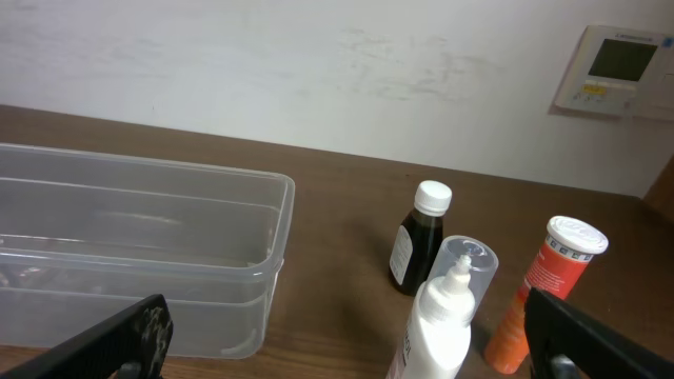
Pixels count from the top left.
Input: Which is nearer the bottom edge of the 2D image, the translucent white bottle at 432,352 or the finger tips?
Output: the translucent white bottle at 432,352
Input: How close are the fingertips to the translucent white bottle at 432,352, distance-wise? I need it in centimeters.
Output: 10.6 centimeters
